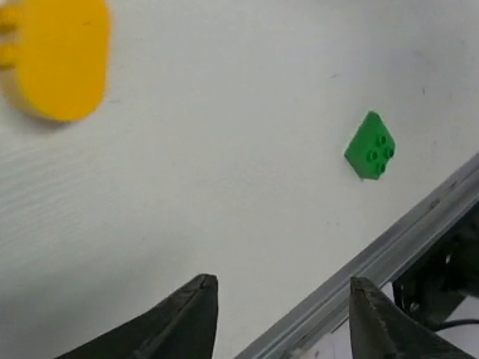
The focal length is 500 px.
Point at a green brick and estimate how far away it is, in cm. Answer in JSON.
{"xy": [371, 148], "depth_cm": 40.0}
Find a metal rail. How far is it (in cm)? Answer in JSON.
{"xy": [410, 241], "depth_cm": 50.4}
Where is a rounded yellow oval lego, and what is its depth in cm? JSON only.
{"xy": [54, 44], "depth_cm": 21.0}
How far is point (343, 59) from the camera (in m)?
0.38
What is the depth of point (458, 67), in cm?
50.7
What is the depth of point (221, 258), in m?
0.34
